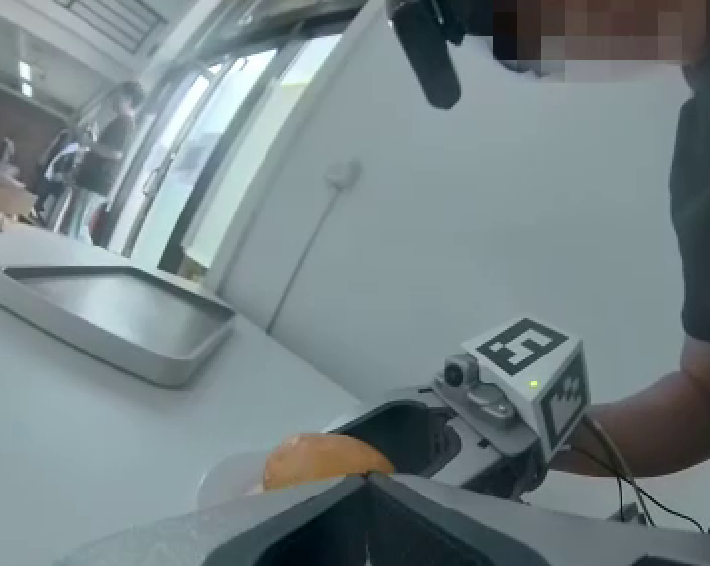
Could you estimate how far the spot at pixel [193, 257] is from the camera?
(1) 241.5 centimetres (2) 164.8 centimetres
2
What's the z-distance of the spot at pixel [440, 189] from the camera?
(1) 16.7 centimetres (2) 34.7 centimetres (3) 150.6 centimetres (4) 72.3 centimetres
4
Depth of the spot at pixel [150, 394] from the viewer?
(1) 42.6 centimetres (2) 24.8 centimetres
2
Straight-line distance, the spot at pixel [235, 175] to the spot at pixel [150, 394]?
(1) 166.3 centimetres (2) 273.5 centimetres
1
